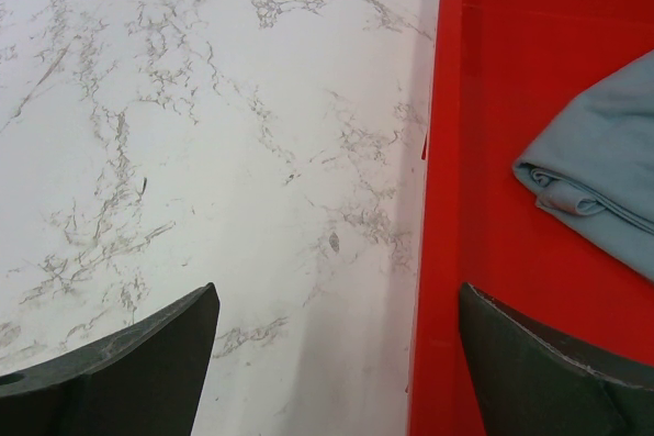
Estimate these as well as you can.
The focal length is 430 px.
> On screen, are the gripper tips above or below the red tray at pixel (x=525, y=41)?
below
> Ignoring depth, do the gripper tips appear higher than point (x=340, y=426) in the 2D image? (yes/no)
yes
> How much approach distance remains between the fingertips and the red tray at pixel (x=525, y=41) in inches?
10.7
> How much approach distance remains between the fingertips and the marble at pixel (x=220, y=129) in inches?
6.7
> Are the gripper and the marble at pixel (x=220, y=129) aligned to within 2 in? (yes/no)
no
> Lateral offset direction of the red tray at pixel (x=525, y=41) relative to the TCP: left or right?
right
